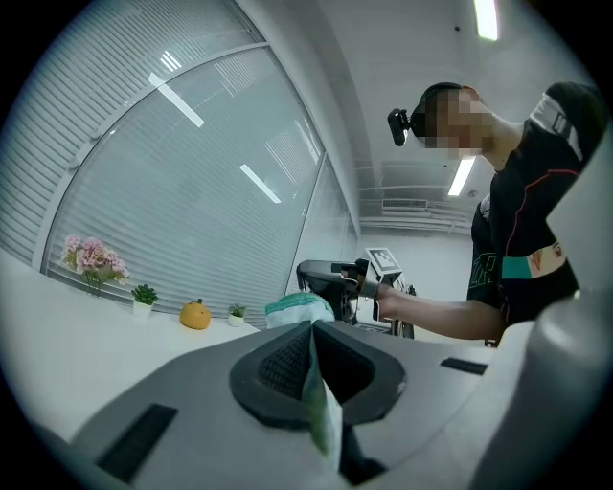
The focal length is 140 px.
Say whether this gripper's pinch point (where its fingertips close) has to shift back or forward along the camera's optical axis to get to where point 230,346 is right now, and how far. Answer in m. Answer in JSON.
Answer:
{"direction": "back", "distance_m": 0.044}

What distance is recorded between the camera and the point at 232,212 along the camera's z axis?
56.5 centimetres

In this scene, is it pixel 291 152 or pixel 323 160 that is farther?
pixel 323 160

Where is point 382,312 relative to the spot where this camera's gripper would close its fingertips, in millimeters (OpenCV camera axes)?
(122, 61, 111)

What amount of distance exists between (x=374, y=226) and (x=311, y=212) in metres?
2.335

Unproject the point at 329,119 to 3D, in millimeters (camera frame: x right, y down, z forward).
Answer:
(240, -1420, 1294)

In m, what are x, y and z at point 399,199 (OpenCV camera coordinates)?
(1.726, -0.879, 2.369)

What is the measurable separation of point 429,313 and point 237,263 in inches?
26.20

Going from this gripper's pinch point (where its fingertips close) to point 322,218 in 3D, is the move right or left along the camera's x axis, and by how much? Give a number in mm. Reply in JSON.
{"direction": "right", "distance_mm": 133}

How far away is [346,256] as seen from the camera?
7.362 feet

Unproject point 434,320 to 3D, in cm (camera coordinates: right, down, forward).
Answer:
(20.8, 12.1, 17.6)

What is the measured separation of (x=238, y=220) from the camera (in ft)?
1.950

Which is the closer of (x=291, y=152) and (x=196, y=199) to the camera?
(x=196, y=199)

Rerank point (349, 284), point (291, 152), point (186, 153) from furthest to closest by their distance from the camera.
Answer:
point (291, 152) > point (186, 153) > point (349, 284)

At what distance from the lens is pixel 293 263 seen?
97.9 cm

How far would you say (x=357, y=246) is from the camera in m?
3.116

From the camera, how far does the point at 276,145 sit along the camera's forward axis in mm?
749

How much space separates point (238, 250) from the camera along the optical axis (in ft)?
2.005

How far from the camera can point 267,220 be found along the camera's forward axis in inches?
29.82

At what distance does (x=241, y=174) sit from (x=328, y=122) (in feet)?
4.394

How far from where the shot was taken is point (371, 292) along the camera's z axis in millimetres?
220

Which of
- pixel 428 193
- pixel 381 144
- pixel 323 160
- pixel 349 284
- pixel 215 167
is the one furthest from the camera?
pixel 428 193

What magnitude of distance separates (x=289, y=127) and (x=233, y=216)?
0.764 metres

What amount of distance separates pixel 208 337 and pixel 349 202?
2.229m

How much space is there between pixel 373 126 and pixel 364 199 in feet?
5.429

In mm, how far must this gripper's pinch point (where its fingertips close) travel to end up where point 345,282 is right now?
146
